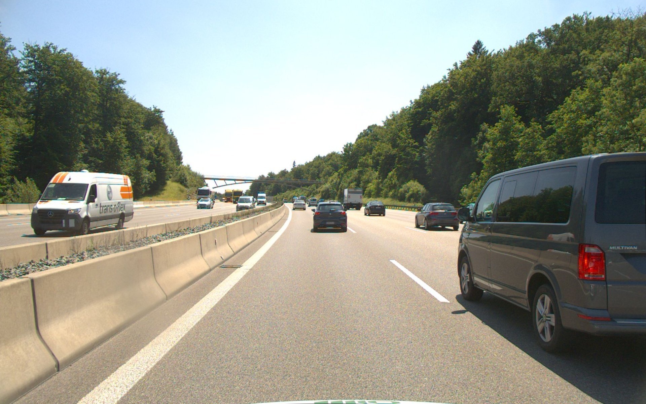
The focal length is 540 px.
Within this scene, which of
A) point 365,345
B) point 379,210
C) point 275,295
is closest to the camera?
point 365,345

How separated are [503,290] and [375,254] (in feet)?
29.4

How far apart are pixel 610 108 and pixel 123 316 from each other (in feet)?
149

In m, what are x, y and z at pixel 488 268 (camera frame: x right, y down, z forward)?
(2.26, 0.94, 7.70)

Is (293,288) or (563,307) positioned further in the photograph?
(293,288)

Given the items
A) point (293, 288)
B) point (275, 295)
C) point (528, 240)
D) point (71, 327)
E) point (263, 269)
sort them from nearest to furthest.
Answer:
point (71, 327)
point (528, 240)
point (275, 295)
point (293, 288)
point (263, 269)

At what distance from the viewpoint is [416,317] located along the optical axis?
727 cm

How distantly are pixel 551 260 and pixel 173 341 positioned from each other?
4.07 m

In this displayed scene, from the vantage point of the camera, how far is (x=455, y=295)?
9.06 metres

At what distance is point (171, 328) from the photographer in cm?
654

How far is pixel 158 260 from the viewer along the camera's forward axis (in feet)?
28.1

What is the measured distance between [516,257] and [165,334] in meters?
4.19

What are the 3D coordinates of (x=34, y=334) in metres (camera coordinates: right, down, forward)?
(-2.55, 1.12, 4.71)

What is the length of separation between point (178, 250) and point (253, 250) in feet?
22.5

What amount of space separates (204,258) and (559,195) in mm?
8136

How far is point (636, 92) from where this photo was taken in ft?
140

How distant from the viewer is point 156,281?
8.30m

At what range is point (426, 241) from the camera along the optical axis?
20.9 meters

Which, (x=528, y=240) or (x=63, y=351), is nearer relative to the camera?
(x=63, y=351)

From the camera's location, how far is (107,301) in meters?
6.34

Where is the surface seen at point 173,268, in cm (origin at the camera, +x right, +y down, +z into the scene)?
(-265, 114, 929)

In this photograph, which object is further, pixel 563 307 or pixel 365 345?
pixel 365 345

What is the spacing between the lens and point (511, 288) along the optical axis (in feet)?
22.2
